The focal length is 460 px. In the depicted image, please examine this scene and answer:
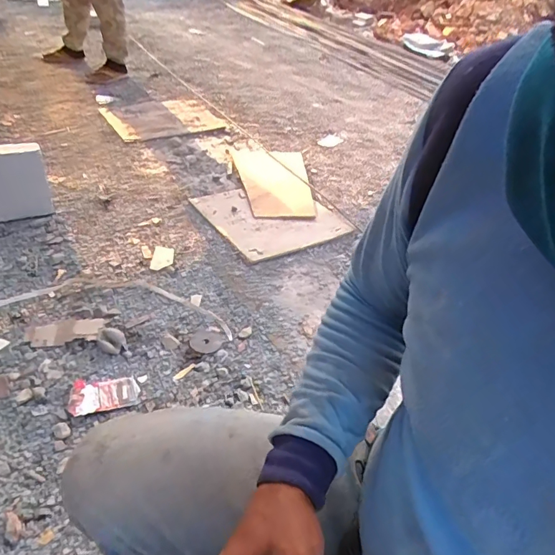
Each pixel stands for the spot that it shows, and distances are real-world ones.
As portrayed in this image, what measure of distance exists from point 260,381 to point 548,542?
2.544ft

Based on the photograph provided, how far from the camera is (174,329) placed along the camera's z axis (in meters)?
1.069

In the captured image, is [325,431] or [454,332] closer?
[454,332]

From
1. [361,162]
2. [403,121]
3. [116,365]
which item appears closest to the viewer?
[116,365]

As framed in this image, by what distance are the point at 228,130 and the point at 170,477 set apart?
1.881 meters

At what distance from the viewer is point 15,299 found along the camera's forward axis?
3.584 feet

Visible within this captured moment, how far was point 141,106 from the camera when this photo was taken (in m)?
2.193

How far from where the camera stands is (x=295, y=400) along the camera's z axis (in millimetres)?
396

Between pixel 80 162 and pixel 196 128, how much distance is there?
0.578 meters

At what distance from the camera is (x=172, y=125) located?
2.056 m

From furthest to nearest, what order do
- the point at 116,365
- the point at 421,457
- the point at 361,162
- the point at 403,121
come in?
1. the point at 403,121
2. the point at 361,162
3. the point at 116,365
4. the point at 421,457

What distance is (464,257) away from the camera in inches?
9.27

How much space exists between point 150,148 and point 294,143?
0.639m

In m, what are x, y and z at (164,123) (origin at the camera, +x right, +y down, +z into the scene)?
(-0.501, -0.683, 2.048)

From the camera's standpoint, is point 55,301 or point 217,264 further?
point 217,264

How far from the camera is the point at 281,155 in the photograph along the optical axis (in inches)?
74.43

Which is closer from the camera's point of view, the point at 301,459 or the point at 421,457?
the point at 421,457

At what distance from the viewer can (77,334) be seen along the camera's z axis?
101.8 centimetres

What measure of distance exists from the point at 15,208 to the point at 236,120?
1.191m

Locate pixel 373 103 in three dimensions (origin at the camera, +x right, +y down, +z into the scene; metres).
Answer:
(0.541, -0.981, 2.613)

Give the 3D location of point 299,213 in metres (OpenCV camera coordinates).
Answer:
(0.073, -0.211, 1.526)

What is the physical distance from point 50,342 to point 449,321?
3.138ft

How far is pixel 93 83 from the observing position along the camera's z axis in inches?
99.33
